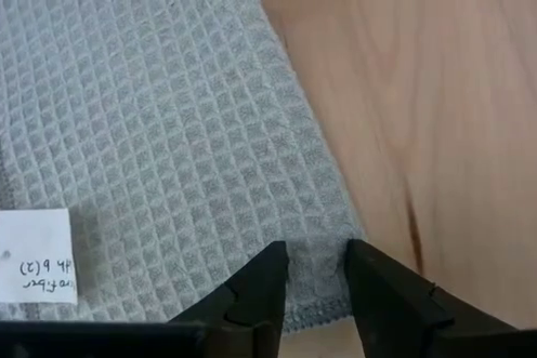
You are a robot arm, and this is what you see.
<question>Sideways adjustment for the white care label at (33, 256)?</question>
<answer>10.2 centimetres to the left</answer>
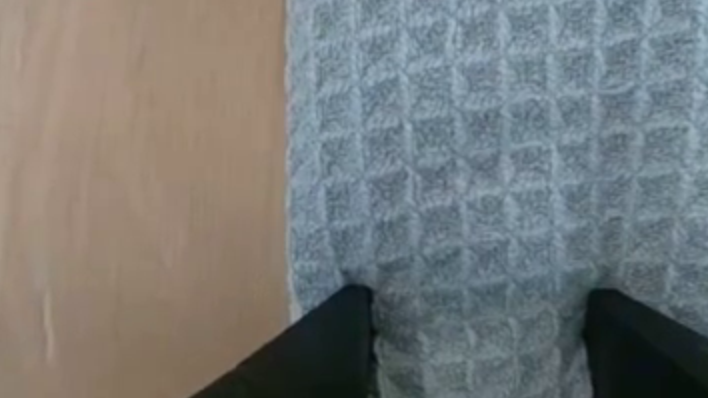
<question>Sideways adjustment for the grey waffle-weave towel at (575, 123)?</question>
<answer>1.6 centimetres to the right</answer>
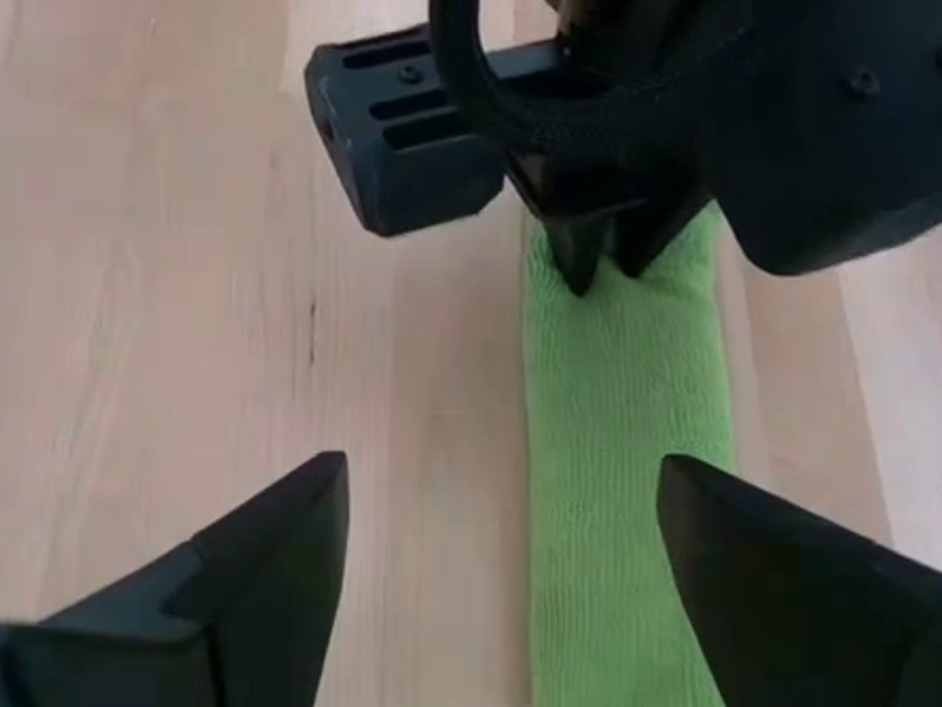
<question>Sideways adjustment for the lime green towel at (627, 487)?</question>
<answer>5.5 centimetres to the right</answer>
